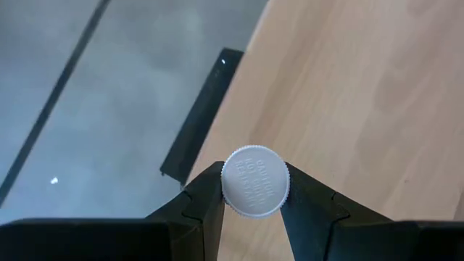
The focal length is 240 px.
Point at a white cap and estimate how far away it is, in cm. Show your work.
Location: (255, 177)
Endpoints: (255, 146), (255, 217)
Apparent size = 217 - 146 = 71 px
Actual size: about 2.6 cm
Distance from the camera = focal length * actual size / apparent size = 240 * 2.6 / 71 = 8.8 cm
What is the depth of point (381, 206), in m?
0.18
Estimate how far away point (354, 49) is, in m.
0.20
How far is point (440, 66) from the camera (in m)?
0.18
